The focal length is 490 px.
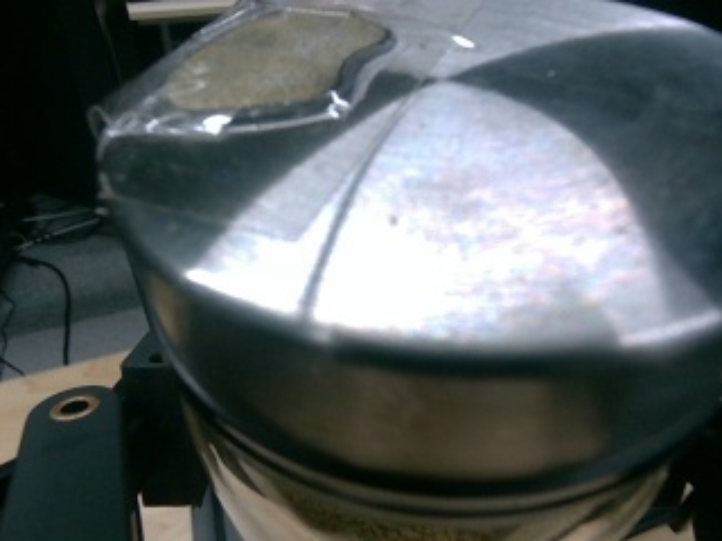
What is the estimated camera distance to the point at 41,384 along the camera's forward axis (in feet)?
1.236

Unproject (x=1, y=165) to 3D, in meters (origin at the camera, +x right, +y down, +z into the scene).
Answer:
(-1.297, -0.378, 1.703)

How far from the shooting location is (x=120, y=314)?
1435mm

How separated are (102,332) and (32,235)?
2.082ft

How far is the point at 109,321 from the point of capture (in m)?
1.408

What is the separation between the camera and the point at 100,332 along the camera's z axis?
4.502 ft

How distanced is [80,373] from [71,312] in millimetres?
1223

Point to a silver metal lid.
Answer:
[499, 226]

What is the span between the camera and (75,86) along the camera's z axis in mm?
1391

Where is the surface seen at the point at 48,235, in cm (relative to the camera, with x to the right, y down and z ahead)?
(-113.2, -12.7, 172.1)

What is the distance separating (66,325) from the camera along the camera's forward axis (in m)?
1.377

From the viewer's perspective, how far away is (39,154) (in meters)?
1.684

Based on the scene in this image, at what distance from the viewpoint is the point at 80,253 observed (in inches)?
65.77
